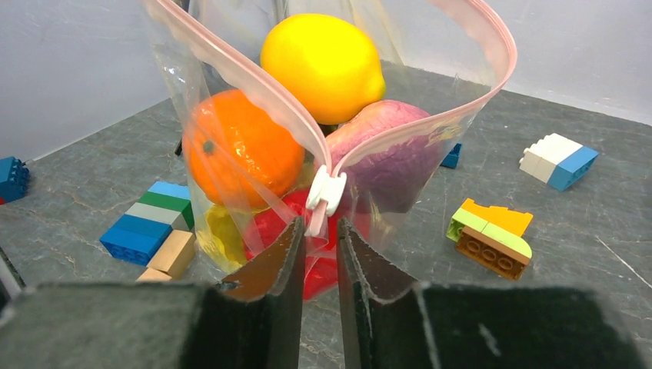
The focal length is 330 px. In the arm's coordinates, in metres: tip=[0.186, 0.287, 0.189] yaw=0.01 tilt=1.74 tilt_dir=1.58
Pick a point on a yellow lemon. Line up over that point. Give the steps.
Yellow lemon: at (320, 58)
Spot straight below the gripper: (320, 222)
Offset right in the picture ≈ 0.001 m
Offset up in the picture ≈ 0.085 m
Picture right, in the arm's axes = (cos(yaw), sin(yaw)) = (cos(0.01), sin(0.01)) = (1.000, 0.010)
Picture up, in the arm's axes = (-sin(yaw), cos(yaw)) = (-0.010, 1.000)
Move = offset right × picture right + offset up × picture up = 0.001 × (1.000, 0.010) + 0.085 × (-0.010, 1.000) = (0.000, 0.085) m
Goal = tip + move = (0.186, 0.287) + (0.000, 0.085) = (0.186, 0.372) m
Distance to move = √(0.000² + 0.085²) = 0.085 m
Lined up before moving (within 0.02 m)? 0.085 ≥ 0.02, so no
